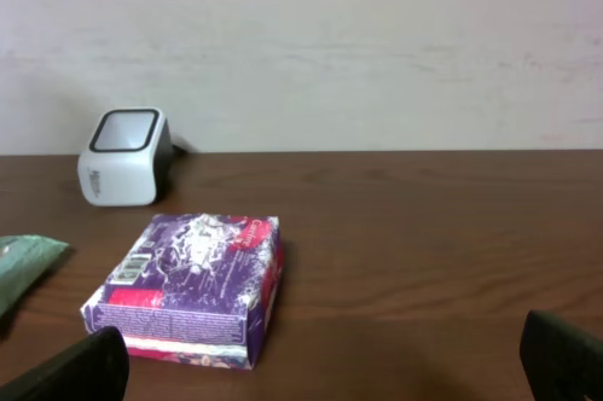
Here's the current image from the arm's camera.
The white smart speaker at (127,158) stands 0.084 m high.
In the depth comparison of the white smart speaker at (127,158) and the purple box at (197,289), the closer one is the purple box.
